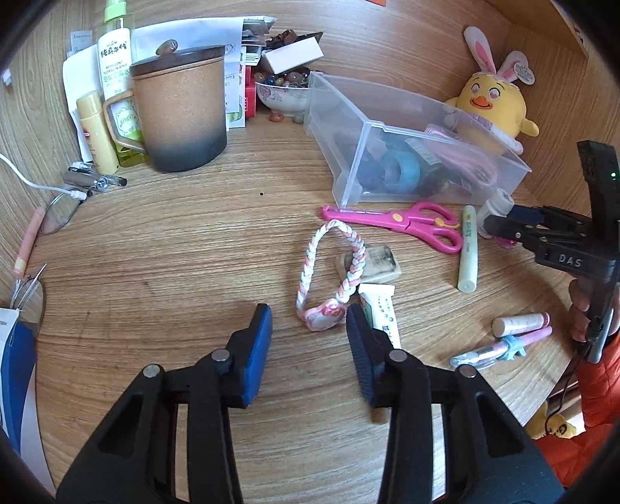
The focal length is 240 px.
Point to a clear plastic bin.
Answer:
[341, 116]

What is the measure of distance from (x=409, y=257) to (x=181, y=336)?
0.537 ft

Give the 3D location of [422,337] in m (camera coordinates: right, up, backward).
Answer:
(0.071, -0.055, -0.131)

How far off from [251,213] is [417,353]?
0.152 m

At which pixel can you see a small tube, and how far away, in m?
(382, 308), 0.127 m

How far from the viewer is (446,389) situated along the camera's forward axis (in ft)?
0.200

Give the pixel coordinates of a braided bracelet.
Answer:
(310, 279)

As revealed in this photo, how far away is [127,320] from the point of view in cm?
11.1

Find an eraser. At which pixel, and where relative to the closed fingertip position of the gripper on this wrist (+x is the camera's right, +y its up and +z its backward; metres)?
(382, 264), offset (0.047, 0.026, -0.018)

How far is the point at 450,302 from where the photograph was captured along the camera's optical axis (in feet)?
0.489

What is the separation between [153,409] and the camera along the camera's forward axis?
0.152 ft

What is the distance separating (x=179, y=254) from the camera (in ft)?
0.478

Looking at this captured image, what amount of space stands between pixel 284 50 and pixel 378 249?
27.2cm

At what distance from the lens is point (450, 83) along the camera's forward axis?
1.130 ft

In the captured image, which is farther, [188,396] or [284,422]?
[284,422]

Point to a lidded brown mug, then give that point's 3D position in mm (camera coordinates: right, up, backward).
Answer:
(182, 116), at (-106, 111, -155)

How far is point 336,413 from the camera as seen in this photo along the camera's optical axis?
0.100 meters

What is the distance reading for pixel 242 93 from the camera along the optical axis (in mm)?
231

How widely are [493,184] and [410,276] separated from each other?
0.173 metres

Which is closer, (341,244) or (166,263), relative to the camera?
(166,263)

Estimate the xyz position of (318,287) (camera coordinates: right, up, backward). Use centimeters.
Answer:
(0.5, -2.3, -14.6)

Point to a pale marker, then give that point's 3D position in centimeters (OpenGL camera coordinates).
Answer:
[468,248], at (13.3, 0.2, -16.8)

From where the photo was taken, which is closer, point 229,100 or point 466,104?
point 229,100
